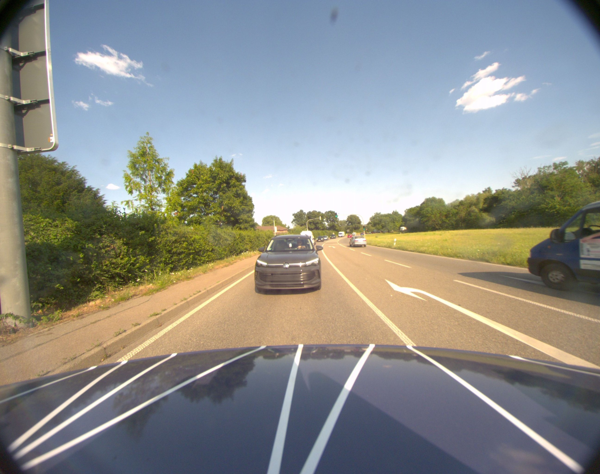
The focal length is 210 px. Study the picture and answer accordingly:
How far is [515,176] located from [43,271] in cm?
10138

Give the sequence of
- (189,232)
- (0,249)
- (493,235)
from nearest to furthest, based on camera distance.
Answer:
(0,249), (189,232), (493,235)

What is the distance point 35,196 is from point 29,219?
3.88 ft

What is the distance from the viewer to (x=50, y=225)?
5.22 meters

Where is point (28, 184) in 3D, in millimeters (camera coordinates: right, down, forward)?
(-13737, -2763, 10615)

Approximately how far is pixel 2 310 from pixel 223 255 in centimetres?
1000

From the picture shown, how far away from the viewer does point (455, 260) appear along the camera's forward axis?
11.6m

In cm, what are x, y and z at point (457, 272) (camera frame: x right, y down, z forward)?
(631, 132, 848)

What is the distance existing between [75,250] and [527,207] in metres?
71.6

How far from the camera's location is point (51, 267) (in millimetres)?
4484

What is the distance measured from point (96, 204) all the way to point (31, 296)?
13.2 m

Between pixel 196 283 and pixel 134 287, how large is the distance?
5.63 ft

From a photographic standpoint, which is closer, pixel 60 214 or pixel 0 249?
pixel 0 249

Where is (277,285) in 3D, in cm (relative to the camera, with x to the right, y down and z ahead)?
(-58, 113, 523)

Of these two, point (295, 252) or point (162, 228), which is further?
point (162, 228)

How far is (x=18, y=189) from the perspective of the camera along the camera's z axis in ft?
34.8

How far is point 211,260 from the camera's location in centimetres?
1202

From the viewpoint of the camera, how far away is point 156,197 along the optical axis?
14.2 metres

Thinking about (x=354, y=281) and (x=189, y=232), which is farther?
(x=189, y=232)

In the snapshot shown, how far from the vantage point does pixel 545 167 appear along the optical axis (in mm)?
44518

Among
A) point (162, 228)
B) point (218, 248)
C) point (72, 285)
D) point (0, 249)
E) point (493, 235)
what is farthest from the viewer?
point (493, 235)

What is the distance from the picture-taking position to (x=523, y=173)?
6744 centimetres

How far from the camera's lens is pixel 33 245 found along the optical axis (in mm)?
4304
